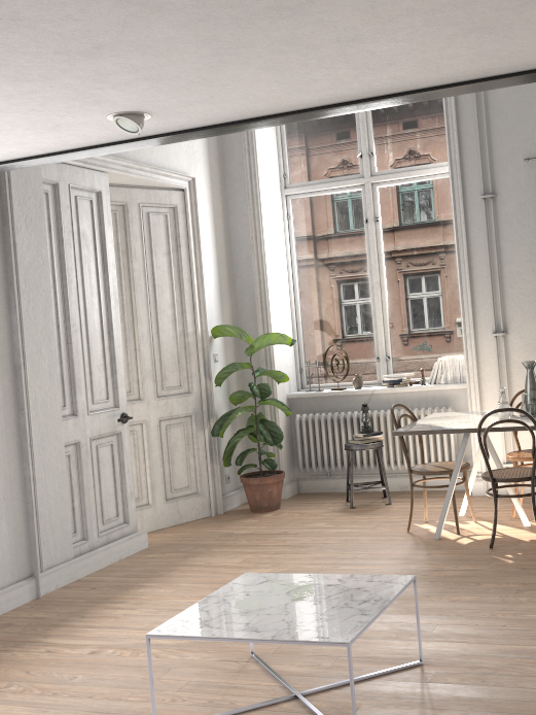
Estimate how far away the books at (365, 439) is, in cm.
787.7
